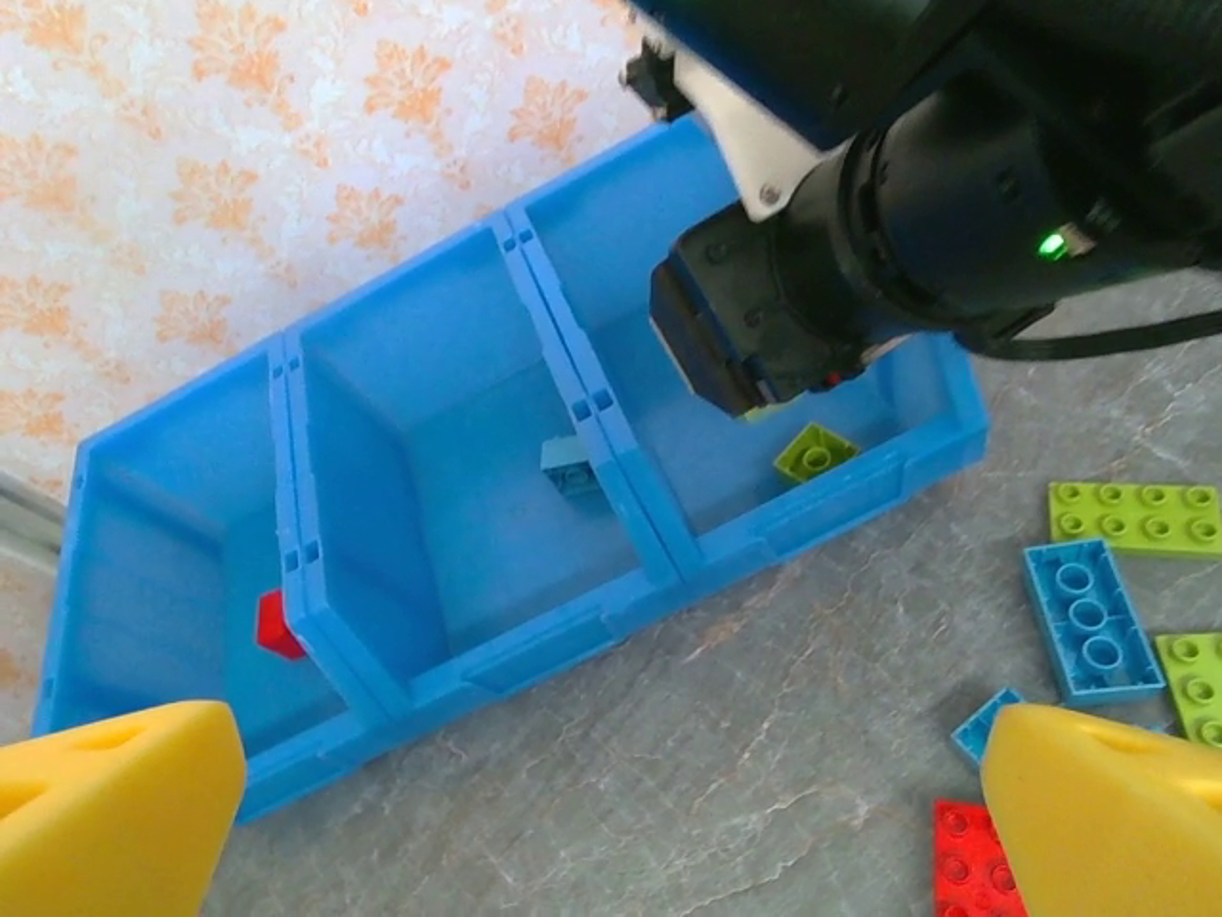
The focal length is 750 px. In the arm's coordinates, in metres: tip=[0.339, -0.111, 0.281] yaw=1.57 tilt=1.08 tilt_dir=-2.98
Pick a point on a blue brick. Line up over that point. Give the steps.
Blue brick: pixel (1100, 650)
Where the gripper would land: (819, 904)
Error right in the picture ≈ 0.128 m
Error up in the picture ≈ 0.084 m
Picture right, in the arm's axes = (cos(yaw), sin(yaw)) = (cos(1.57), sin(1.57)) = (0.001, 1.000)
Picture up, in the arm's axes = (-sin(yaw), cos(yaw)) = (-1.000, 0.001)
Move = error right × picture right + error up × picture up = 0.128 × (0.001, 1.000) + 0.084 × (-1.000, 0.001) = (-0.084, 0.128) m
Goal = tip + move = (0.339, -0.111) + (-0.084, 0.128) = (0.255, 0.017) m
Length of the move = √((-0.084)² + 0.128²) = 0.153 m
Lined up already (within 0.02 m)? 0.153 ≥ 0.02, so no
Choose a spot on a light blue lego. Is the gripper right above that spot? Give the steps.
Light blue lego: pixel (562, 459)
Where the gripper would land: (819, 904)
Error right in the picture ≈ -0.104 m
Error up in the picture ≈ 0.219 m
Picture right, in the arm's axes = (cos(yaw), sin(yaw)) = (cos(1.57), sin(1.57)) = (0.001, 1.000)
Picture up, in the arm's axes = (-sin(yaw), cos(yaw)) = (-1.000, 0.001)
Move = error right × picture right + error up × picture up = -0.104 × (0.001, 1.000) + 0.219 × (-1.000, 0.001) = (-0.219, -0.104) m
Goal = tip + move = (0.339, -0.111) + (-0.219, -0.104) = (0.120, -0.215) m
Length of the move = √((-0.219)² + (-0.104)²) = 0.242 m
Lined up (within 0.02 m)? 0.242 ≥ 0.02, so no
